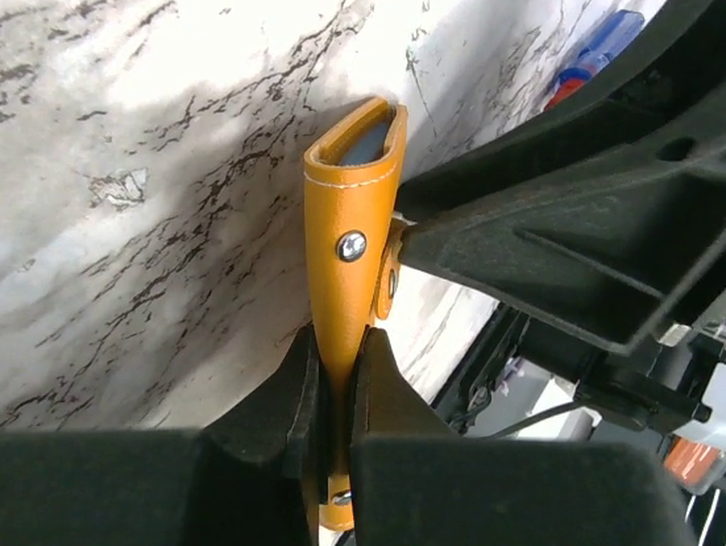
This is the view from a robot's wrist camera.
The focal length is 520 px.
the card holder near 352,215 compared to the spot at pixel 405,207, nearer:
card holder near 352,215
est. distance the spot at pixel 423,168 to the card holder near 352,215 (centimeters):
10.7
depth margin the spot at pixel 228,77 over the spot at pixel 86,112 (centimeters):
2.1
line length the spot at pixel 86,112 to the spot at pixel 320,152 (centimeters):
4.3
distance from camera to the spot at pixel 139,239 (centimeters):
10.7
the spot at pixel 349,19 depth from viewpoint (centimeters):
13.0
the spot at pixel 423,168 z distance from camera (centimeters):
19.8
